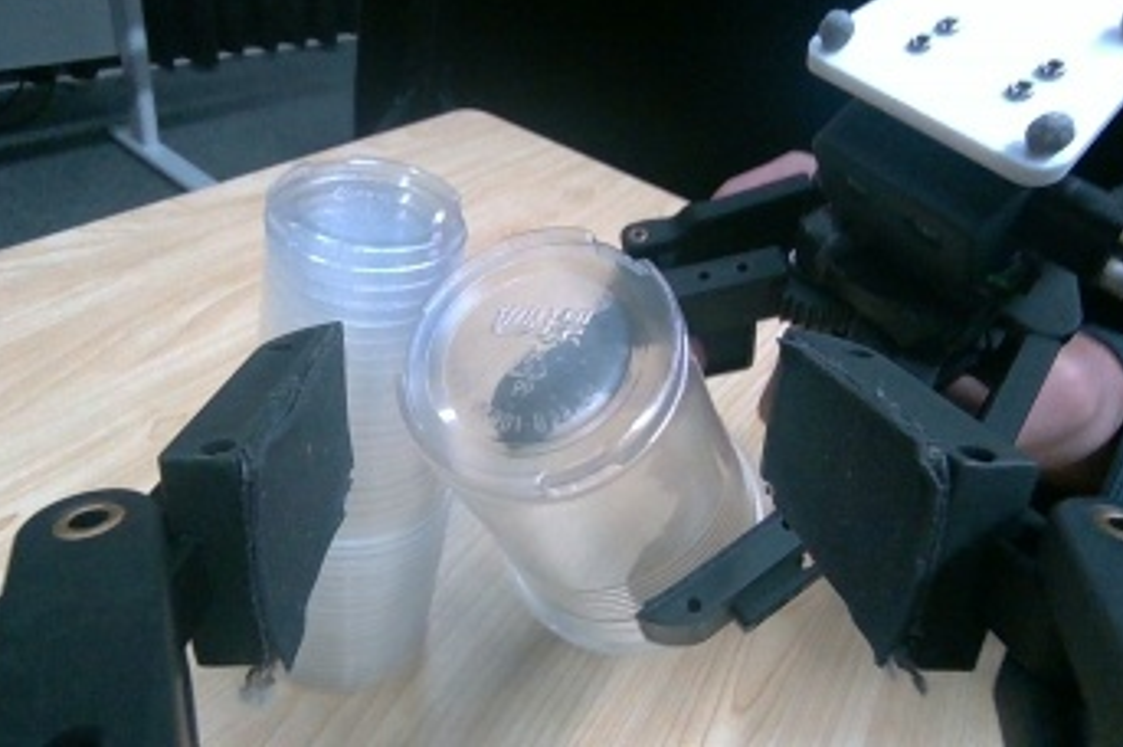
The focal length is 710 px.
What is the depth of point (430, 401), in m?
0.122
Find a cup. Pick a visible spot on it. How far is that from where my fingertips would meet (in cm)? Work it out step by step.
Where the fingertips would meet: pixel (555, 401), depth ≈ 11.4 cm
Cup: pixel (571, 437), depth ≈ 11.1 cm
Ahead = object depth − fingertip depth = 11.1 − 11.4 = -0.3 cm
Right of the fingertips ≈ 0.2 cm
Down from the fingertips ≈ 0.5 cm
Distance = √(ahead² + right² + down²) = √((-0.3)² + 0.2² + 0.5²) = 0.6 cm
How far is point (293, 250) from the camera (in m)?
0.168
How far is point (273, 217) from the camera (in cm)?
16.8
